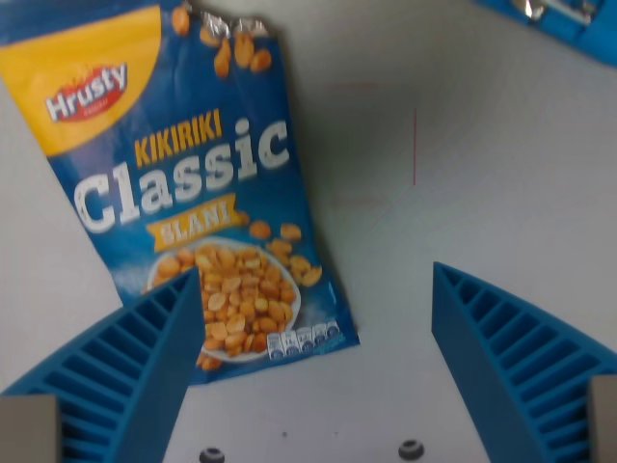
Is it point [151, 266] or point [318, 379] that's closer to the camera?
Answer: point [151, 266]
What distance separates point [151, 266] from point [96, 223] in cm?
Answer: 3.8 cm
Is point [116, 300] out past 20 cm from the camera? Return a boolean.
Answer: true
Which has more distance from the camera: point [287, 63] or point [367, 292]?
Answer: point [367, 292]
Point [96, 223] is how far from the camera in cm?
Answer: 32.8 cm
